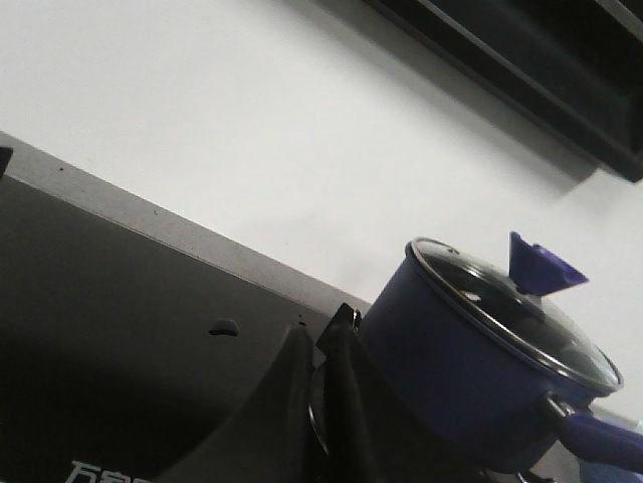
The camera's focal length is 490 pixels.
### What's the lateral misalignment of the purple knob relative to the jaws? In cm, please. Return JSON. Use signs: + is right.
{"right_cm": 15.0}

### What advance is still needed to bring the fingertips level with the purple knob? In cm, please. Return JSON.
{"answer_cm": 20.4}

